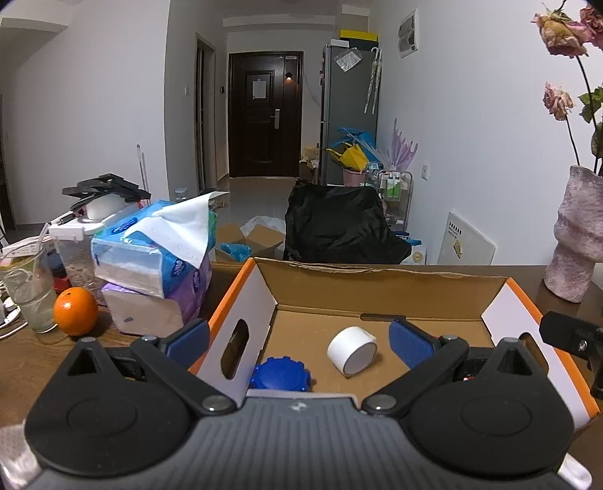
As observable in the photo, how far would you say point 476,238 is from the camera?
3.462 ft

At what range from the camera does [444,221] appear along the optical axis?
4.501 feet

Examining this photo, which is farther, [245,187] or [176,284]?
[245,187]

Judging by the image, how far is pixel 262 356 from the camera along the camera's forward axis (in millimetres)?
275

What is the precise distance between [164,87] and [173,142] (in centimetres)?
56.1

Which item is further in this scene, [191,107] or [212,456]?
[191,107]

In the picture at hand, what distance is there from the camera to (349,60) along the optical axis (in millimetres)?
2273

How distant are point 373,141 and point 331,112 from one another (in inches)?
20.07

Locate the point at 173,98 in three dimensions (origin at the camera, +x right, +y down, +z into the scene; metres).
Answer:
(-1.203, -1.450, 2.203)

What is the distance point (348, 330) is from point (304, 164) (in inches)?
163.98

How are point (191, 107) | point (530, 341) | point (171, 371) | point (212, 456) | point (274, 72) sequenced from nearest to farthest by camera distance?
1. point (212, 456)
2. point (171, 371)
3. point (530, 341)
4. point (191, 107)
5. point (274, 72)

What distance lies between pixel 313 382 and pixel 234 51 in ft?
15.549

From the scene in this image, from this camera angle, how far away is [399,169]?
2.021m

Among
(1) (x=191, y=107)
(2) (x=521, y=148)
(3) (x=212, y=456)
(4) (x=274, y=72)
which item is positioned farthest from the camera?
(4) (x=274, y=72)

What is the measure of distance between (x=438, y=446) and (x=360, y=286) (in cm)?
28.2

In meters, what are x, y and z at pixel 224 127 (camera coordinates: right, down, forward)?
(-1.185, -1.939, 4.010)

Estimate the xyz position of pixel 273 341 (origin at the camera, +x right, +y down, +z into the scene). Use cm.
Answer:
(-3.0, 9.8, 29.5)

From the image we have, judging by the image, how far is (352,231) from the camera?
54.45 inches

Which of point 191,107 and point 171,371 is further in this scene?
point 191,107

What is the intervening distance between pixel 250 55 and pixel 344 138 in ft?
8.317

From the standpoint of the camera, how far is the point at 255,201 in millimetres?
3287

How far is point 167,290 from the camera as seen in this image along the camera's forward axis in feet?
0.839

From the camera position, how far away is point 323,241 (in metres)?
1.383
